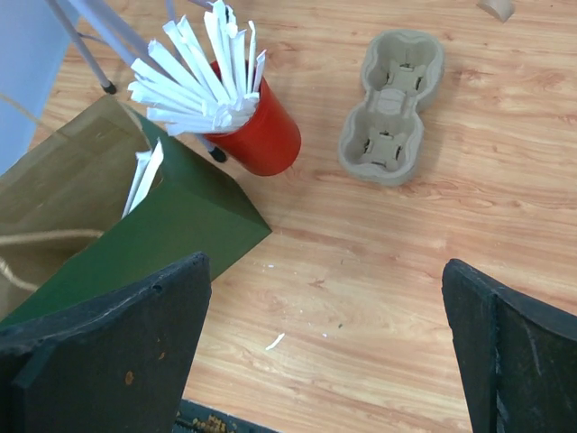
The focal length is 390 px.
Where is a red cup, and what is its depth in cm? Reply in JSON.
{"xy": [263, 144], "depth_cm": 50.9}
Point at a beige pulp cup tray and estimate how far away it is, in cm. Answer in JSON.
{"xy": [401, 71], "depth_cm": 56.2}
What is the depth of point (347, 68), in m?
0.618
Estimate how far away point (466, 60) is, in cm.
58.3
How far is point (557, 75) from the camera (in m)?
0.553
